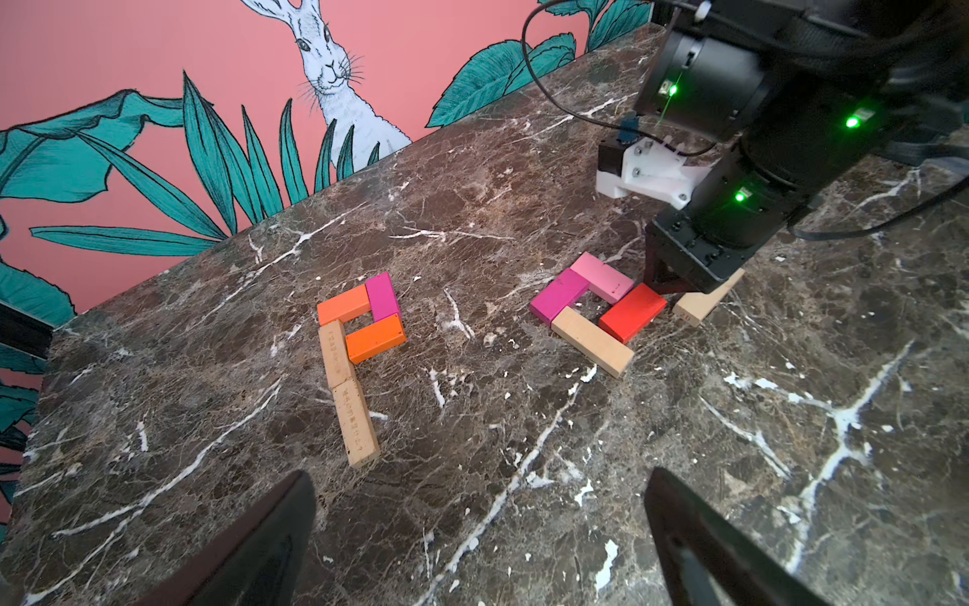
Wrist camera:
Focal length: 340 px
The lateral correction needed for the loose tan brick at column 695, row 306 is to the right.
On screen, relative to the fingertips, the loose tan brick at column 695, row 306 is higher.
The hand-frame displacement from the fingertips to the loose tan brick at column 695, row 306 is 0.208 m right, 0.068 m down and 0.221 m forward.
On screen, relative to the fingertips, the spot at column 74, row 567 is lower.
